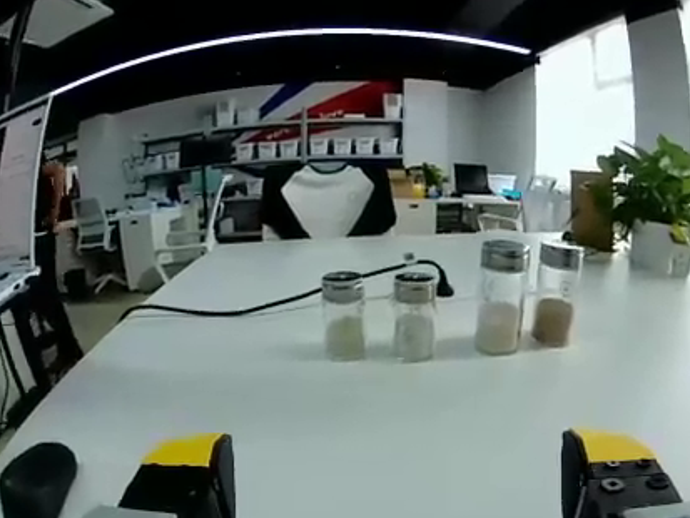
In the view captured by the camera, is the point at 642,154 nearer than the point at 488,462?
No

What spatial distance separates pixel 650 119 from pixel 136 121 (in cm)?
669.2

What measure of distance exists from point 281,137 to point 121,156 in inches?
110.41

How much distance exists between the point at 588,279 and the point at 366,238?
2.252 ft

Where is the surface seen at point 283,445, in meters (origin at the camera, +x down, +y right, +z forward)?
(0.144, -0.053, 0.246)

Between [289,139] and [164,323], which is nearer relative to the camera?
[164,323]

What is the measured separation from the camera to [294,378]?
1.131 ft

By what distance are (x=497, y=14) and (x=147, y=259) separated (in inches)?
167.17

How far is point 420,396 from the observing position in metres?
0.300

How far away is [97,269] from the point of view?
125.72 inches

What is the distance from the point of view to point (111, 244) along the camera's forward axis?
2.911m

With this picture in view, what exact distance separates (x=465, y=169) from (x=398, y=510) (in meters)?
3.440

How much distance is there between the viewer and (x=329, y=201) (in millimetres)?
1231

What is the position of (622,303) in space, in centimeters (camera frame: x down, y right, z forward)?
(7.2, 48.2, 47.2)

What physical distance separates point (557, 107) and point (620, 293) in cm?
377.2

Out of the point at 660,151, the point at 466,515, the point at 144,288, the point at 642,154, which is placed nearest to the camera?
the point at 466,515

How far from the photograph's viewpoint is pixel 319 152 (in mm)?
4994

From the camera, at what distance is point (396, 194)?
10.045ft

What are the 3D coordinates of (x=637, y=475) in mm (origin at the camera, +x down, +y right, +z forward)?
(58, 76, 56)

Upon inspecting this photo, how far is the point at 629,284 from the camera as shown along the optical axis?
56.9cm

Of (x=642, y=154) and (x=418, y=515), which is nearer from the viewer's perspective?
(x=418, y=515)

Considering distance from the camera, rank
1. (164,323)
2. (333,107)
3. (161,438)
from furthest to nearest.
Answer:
(333,107), (164,323), (161,438)

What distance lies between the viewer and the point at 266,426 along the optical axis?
26.8 centimetres
